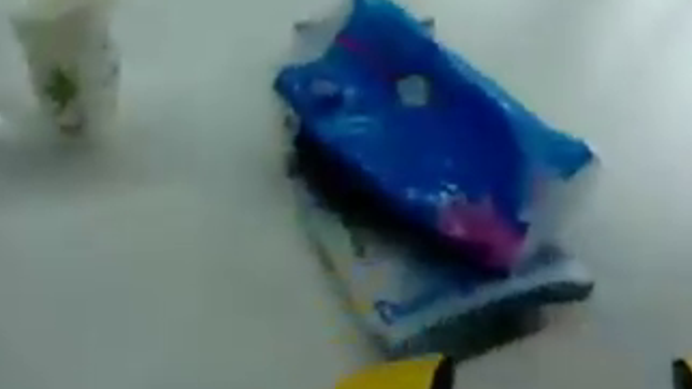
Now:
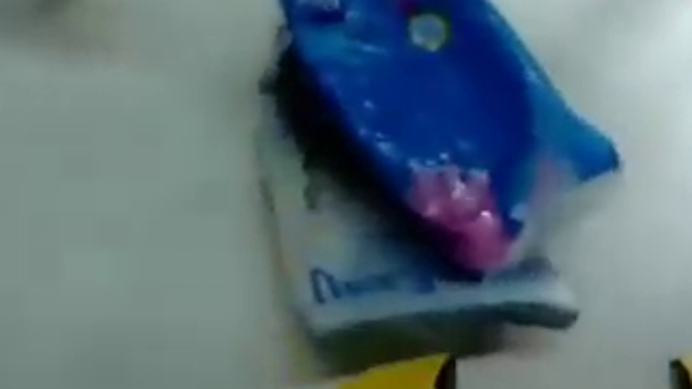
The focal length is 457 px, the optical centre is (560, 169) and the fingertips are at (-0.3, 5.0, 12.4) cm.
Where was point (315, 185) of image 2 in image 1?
[359, 238]
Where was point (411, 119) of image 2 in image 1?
[419, 164]
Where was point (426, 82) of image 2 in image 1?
[422, 131]
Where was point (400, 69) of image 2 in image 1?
[399, 127]
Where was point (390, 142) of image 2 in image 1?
[408, 188]
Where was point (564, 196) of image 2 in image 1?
[556, 195]
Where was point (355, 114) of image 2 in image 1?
[376, 174]
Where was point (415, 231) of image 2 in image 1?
[446, 250]
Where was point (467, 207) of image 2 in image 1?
[482, 221]
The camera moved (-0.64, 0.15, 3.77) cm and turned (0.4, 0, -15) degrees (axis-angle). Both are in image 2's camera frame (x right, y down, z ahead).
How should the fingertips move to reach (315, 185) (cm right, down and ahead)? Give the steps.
Match in image 1: (359, 238)
Lens distortion: too large to triangulate
Depth by eye ≈ 13.9 cm
Right of the camera ≈ -8.3 cm
Down from the camera ≈ 0.5 cm
Offset = (right, down, depth) − fingertips = (-8.3, 0.5, 13.9) − (-0.3, 5.0, 12.4) = (-8.0, -4.5, 1.5) cm
If I closed now, would that point be between the fingertips? no
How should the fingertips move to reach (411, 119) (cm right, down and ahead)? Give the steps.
Match in image 1: (419, 164)
Lens distortion: too large to triangulate
Depth by eye ≈ 14.2 cm
Right of the camera ≈ -4.8 cm
Down from the camera ≈ -1.6 cm
Offset = (right, down, depth) − fingertips = (-4.8, -1.6, 14.2) − (-0.3, 5.0, 12.4) = (-4.5, -6.6, 1.8) cm
If I closed now, would that point be between the fingertips? no
